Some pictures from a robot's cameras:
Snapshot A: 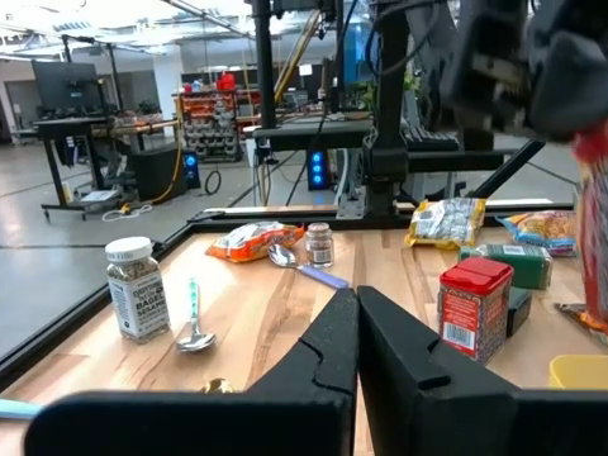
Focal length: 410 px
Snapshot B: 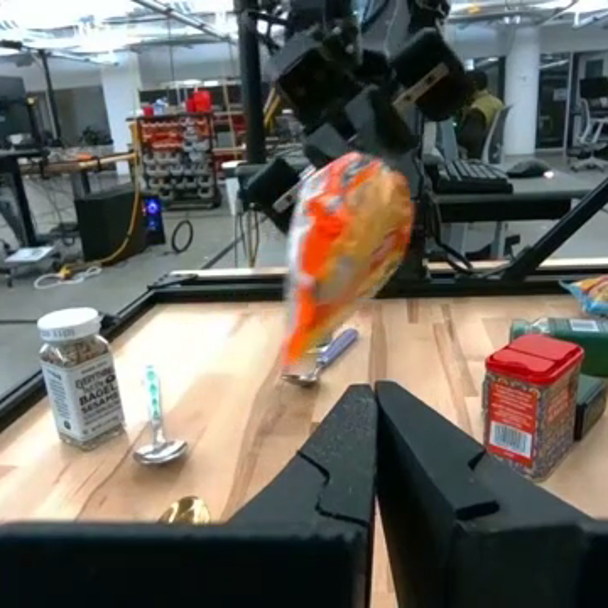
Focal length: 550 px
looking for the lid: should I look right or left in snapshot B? left
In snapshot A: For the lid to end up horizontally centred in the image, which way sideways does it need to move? left
